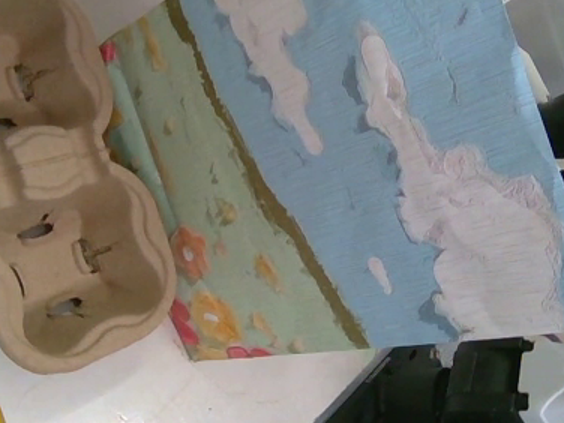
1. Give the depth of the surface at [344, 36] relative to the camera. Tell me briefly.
Close to 24.2cm.
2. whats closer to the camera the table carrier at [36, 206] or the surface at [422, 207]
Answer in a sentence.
That's the surface at [422, 207].
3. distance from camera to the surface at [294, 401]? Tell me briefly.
Close to 47.2cm.
